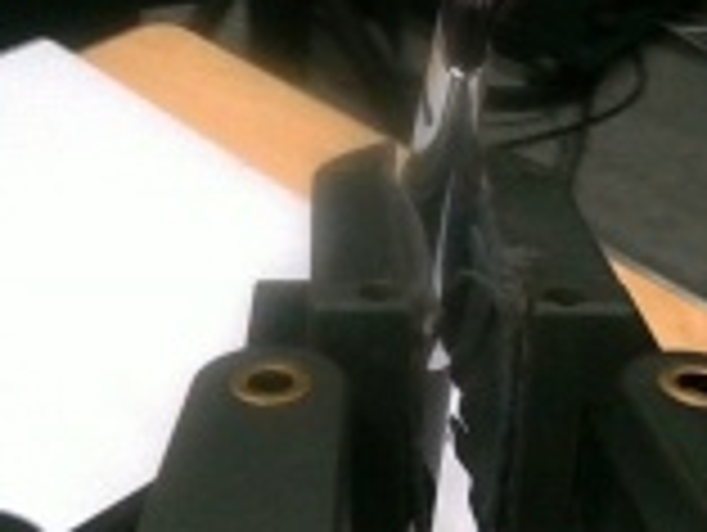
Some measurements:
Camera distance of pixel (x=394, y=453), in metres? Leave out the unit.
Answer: 0.080
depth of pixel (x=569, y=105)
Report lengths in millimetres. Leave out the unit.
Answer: 1821
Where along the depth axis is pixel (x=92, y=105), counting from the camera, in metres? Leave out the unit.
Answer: 0.584
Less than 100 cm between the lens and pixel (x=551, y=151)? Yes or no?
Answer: No.
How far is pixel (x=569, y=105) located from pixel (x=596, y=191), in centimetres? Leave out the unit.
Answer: 25.1
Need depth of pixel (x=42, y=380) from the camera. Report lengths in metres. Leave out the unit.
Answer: 0.424
